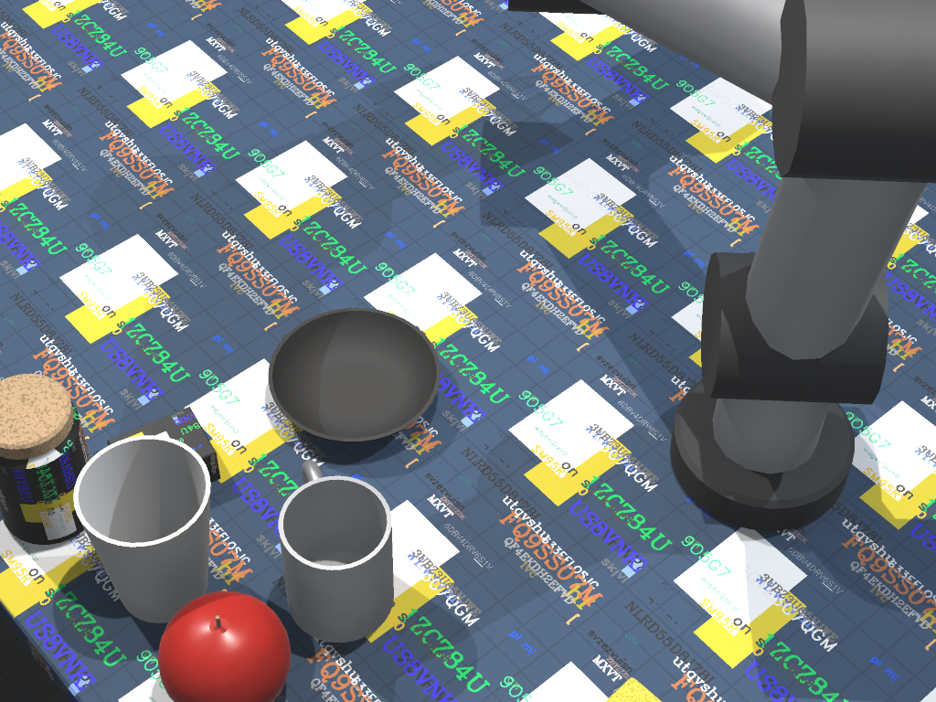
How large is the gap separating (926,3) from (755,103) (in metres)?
0.646

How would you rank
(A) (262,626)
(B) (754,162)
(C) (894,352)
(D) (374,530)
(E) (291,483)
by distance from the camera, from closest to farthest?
1. (A) (262,626)
2. (D) (374,530)
3. (E) (291,483)
4. (C) (894,352)
5. (B) (754,162)

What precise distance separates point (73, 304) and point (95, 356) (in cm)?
5.7

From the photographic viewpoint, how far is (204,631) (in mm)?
1033

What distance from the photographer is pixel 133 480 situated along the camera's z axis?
110.3 centimetres

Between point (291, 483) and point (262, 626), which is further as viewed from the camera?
point (291, 483)

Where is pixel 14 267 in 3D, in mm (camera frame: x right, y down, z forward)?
(-354, -65, 1323)

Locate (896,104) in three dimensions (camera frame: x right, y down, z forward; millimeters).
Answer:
(203, -117, 803)

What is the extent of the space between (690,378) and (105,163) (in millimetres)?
514

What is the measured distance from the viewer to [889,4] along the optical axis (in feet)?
2.669

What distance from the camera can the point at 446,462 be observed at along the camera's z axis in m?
1.210

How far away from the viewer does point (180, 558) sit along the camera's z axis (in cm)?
106.0

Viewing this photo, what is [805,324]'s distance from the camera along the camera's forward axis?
3.335 ft

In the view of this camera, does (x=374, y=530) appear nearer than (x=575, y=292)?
Yes

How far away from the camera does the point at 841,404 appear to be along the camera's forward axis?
4.101 ft

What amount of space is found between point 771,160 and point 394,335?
1.222 feet

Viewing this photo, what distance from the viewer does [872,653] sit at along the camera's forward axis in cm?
111.7
